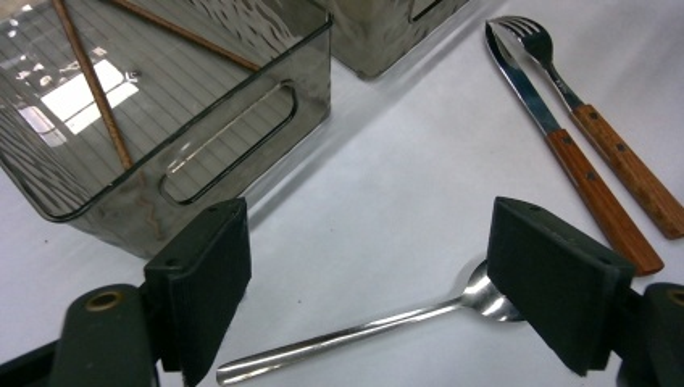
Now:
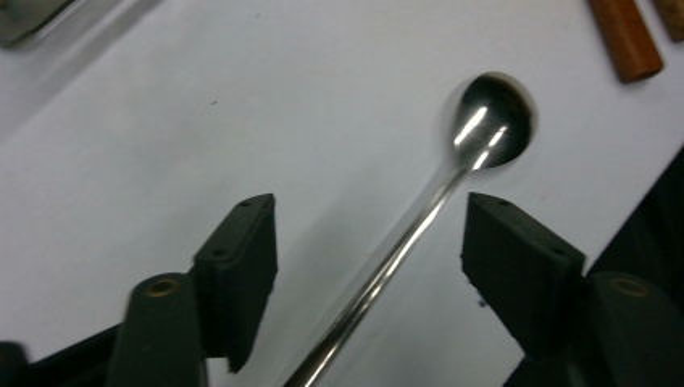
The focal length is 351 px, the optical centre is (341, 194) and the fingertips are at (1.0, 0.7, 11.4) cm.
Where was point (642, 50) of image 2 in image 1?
[641, 252]
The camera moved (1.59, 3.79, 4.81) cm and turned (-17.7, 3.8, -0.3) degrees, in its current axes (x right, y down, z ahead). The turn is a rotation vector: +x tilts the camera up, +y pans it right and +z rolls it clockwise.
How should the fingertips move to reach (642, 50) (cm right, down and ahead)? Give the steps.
Match in image 1: (641, 252)
Lens distortion: small
Without the rotation = (641, 252) rotated by (17.7, -3.8, 0.3) degrees = (602, 144)
Disparity in y = 144 - 50 = 94 px
Pixels from centre = 144 - 194 = -50 px
Depth = (focal length × move down - pixels from centre × move ahead) / disparity = (351 × 3.79 - (-50) × 4.81) / 94 = (1330.29 - (-240.5)) / 94 = 1570.79 / 94 = 16.7 cm
Right of the camera ≈ 14.5 cm
Down from the camera ≈ -6.9 cm
From the fingertips = (right, down, depth) - fingertips = (14.5, -6.9, 16.7) - (1.0, 0.7, 11.4) = (13.5, -7.6, 5.3) cm
Between the fingers? no
